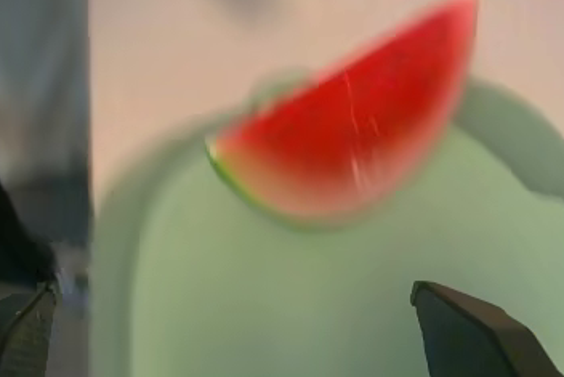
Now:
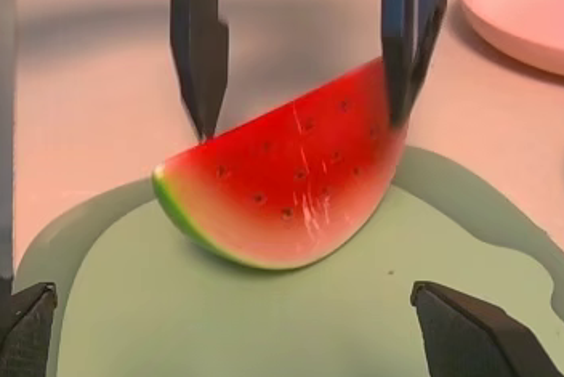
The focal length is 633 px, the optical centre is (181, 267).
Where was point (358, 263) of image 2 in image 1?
[404, 218]
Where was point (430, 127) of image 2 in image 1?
[505, 54]
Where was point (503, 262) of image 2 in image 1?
[550, 217]
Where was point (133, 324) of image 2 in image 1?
[194, 282]
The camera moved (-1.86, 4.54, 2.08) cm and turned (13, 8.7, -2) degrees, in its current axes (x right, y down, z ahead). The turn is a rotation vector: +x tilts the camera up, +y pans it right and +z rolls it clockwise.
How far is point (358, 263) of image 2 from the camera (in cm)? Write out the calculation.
Same point in image 1: (404, 218)
Lens distortion: small
Corrected for the turn = (404, 218) rotated by (-13, -8.7, 2) degrees = (301, 368)
Shift in y = 368 - 263 = 105 px
Pixels from centre = 368 - 267 = 101 px
Depth = (focal length · move down - pixels from centre · move ahead) / shift = (633 · 4.54 - 101 · 2.08) / 105 = (2873.82 - 210.08) / 105 = 2663.74 / 105 = 25.4 cm
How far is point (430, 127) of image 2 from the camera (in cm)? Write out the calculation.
Same point in image 1: (505, 54)
Lens distortion: small
Corrected for the turn = (505, 54) rotated by (-13, -8.7, 2) degrees = (384, 222)
Shift in y = 222 - 127 = 95 px
Pixels from centre = 222 - 267 = -45 px
Depth = (focal length · move down - pixels from centre · move ahead) / shift = (633 · 4.54 - (-45) · 2.08) / 95 = (2873.82 - (-93.6)) / 95 = 2967.42 / 95 = 31.2 cm
